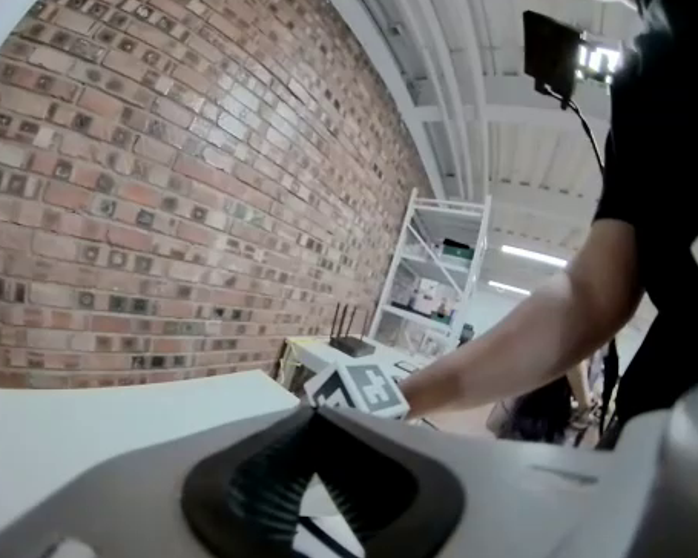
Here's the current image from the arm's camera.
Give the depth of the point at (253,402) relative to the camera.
It's about 45.6 cm away.

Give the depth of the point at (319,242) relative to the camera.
It's about 113.0 cm away.

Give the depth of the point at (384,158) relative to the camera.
It's about 155.2 cm away.

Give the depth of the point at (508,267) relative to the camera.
It's about 417.1 cm away.

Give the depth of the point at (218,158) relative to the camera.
It's about 59.3 cm away.

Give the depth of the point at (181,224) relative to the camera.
It's about 53.9 cm away.

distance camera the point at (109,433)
It's 18.1 cm away.

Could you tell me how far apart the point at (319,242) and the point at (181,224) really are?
About 67.4 cm, straight-line.

